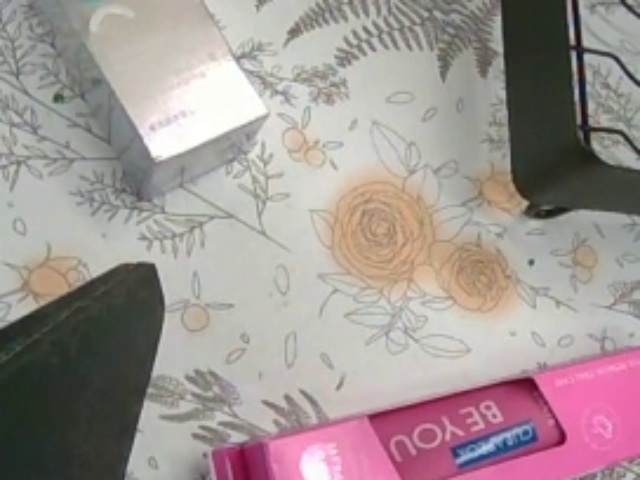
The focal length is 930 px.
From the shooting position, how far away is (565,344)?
361 millimetres

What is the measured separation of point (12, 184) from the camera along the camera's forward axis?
0.32 metres

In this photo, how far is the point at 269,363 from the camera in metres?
0.33

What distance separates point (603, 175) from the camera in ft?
1.02

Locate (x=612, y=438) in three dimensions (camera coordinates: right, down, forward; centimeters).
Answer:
(10.2, 6.9, 31.9)

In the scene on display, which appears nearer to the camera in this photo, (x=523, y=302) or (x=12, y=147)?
(x=12, y=147)

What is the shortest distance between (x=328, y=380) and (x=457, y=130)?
0.12 m

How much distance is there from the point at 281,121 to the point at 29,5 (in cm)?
9.9

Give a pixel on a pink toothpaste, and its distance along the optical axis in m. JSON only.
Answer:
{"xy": [452, 455], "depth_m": 0.308}

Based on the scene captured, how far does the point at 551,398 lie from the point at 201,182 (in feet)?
0.48

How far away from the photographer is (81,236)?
12.66 inches

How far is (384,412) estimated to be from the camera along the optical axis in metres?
0.32

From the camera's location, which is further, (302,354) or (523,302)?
(523,302)

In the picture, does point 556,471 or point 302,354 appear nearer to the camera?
point 556,471

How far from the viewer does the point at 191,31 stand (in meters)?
0.31

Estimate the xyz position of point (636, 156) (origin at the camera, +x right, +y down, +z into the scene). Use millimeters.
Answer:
(138, -36, 389)

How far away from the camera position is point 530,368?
0.35 m

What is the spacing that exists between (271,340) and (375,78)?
0.372ft
